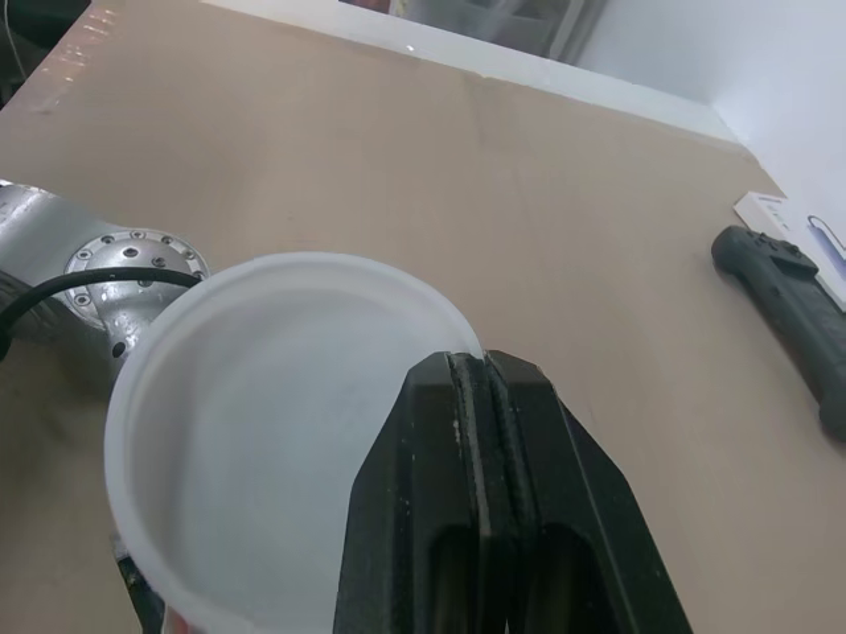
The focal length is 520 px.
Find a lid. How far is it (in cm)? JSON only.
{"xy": [265, 436], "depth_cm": 9.7}
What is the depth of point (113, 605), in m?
0.20
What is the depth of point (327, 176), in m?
0.40
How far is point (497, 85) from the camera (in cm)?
60.8
